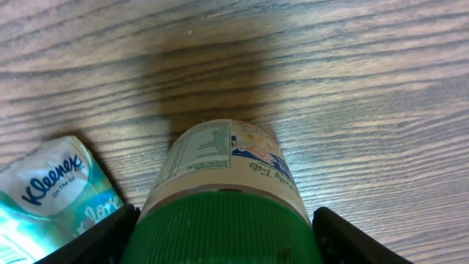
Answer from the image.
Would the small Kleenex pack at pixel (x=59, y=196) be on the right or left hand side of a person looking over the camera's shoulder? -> Left.
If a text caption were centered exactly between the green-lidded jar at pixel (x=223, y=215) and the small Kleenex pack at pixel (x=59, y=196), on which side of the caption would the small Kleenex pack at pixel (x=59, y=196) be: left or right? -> Left.
